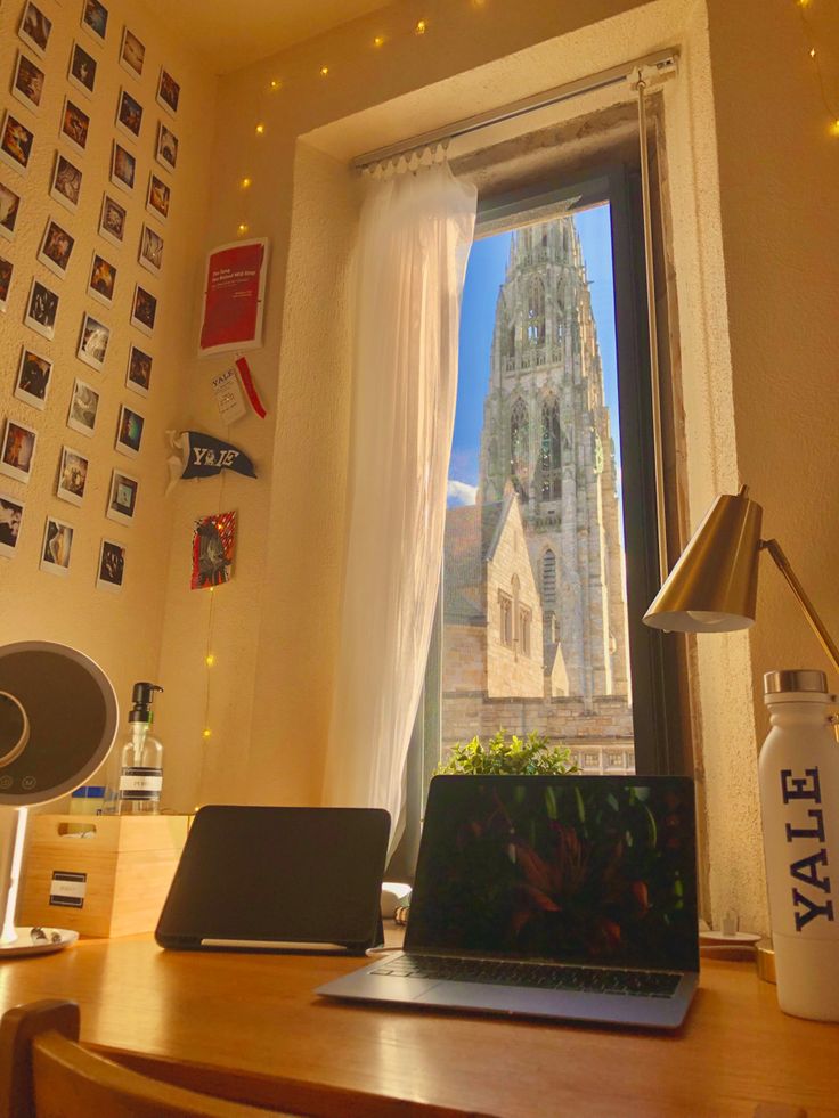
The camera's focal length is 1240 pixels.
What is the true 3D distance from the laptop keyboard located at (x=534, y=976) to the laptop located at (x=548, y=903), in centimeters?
9.0 cm

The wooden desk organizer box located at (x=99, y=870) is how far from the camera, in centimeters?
137.6 cm

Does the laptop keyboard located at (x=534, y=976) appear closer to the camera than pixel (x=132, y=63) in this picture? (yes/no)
yes

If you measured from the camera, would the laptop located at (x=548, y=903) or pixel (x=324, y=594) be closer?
the laptop located at (x=548, y=903)

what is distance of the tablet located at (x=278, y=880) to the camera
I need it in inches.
50.8 in

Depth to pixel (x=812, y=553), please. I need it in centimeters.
129.0 cm

